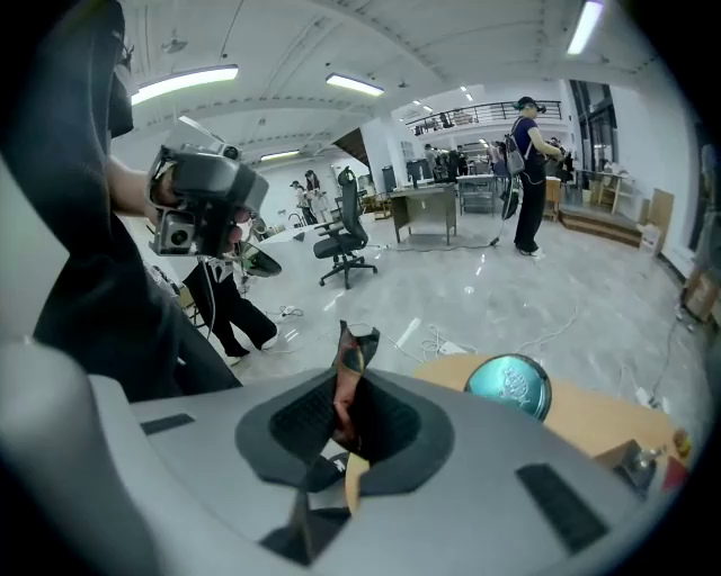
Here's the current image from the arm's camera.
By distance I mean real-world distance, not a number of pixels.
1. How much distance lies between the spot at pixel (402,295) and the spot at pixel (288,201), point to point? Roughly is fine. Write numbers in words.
four hundred eighty-nine centimetres
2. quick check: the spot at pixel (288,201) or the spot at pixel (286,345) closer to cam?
the spot at pixel (286,345)
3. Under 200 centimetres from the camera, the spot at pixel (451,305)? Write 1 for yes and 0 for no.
1
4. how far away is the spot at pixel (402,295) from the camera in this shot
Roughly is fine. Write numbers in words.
one hundred fifty centimetres
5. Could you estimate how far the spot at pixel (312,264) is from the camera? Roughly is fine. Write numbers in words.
two hundred fifty centimetres
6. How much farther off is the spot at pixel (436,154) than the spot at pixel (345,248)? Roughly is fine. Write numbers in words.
one hundred seventy-three centimetres
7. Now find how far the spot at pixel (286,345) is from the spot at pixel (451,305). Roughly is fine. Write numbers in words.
one hundred thirty-seven centimetres
